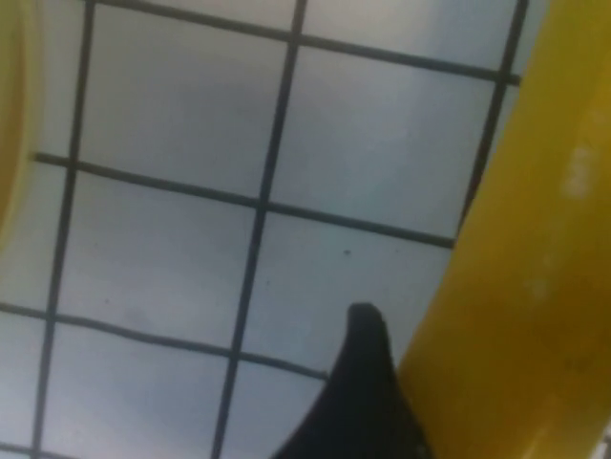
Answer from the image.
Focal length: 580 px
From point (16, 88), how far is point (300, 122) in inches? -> 3.0
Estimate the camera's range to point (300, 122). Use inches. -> 5.9
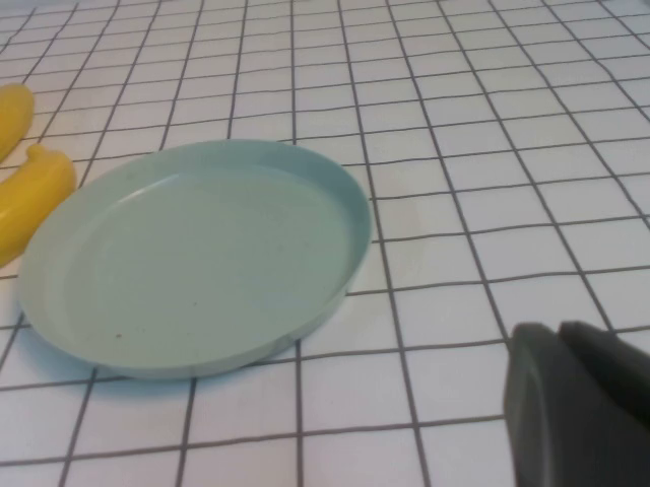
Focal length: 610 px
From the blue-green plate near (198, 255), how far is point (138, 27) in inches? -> 15.9
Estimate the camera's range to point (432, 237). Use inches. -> 13.7
